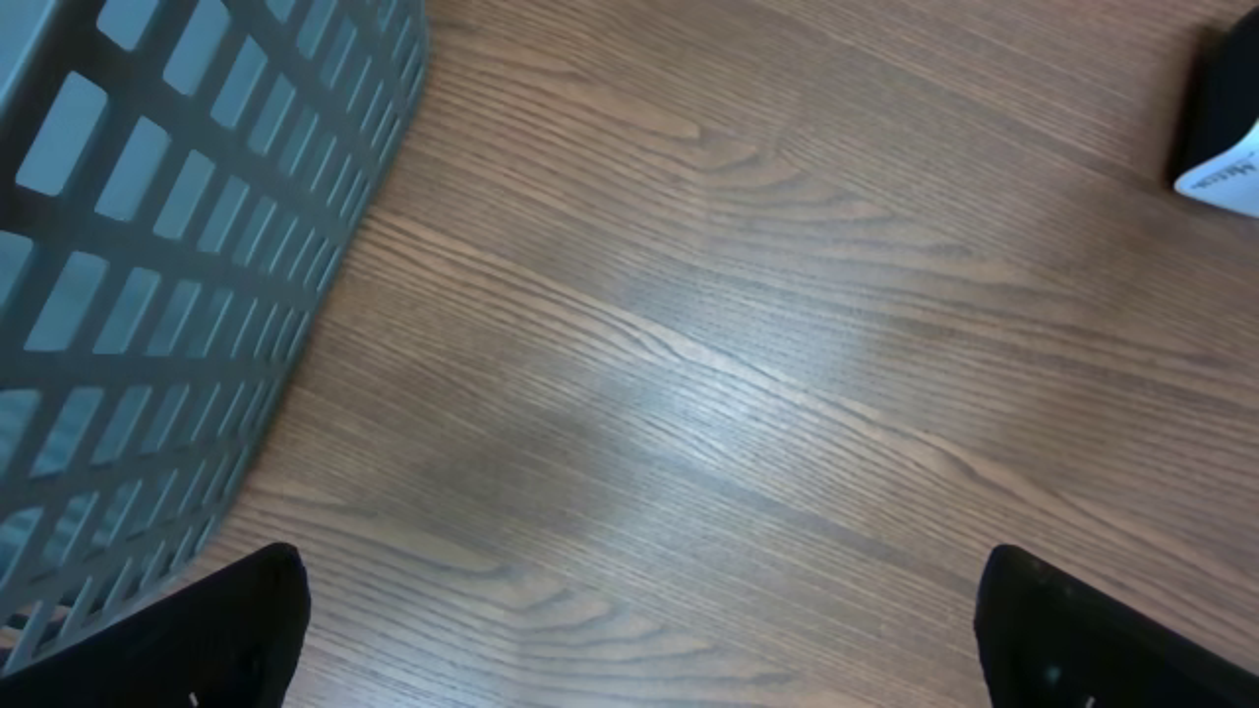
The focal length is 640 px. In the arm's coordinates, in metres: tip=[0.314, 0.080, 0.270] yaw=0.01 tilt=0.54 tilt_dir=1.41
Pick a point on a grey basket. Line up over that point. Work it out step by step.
Grey basket: at (207, 115)
Where the gripper would land: (581, 450)
Gap right in the picture ≈ -0.111 m
Gap up in the picture ≈ 0.106 m
Picture right, in the arm's axes = (cos(yaw), sin(yaw)) = (cos(0.01), sin(0.01)) = (1.000, 0.010)
Picture up, in the arm's axes = (-sin(yaw), cos(yaw)) = (-0.010, 1.000)
Move = gap right × picture right + gap up × picture up = -0.111 × (1.000, 0.010) + 0.106 × (-0.010, 1.000) = (-0.112, 0.105) m
Target = tip + move = (0.314, 0.080) + (-0.112, 0.105) = (0.202, 0.185) m
Length of the move = √((-0.112)² + 0.105²) = 0.154 m
Lined up before moving (within 0.02 m)? 0.154 ≥ 0.02, so no
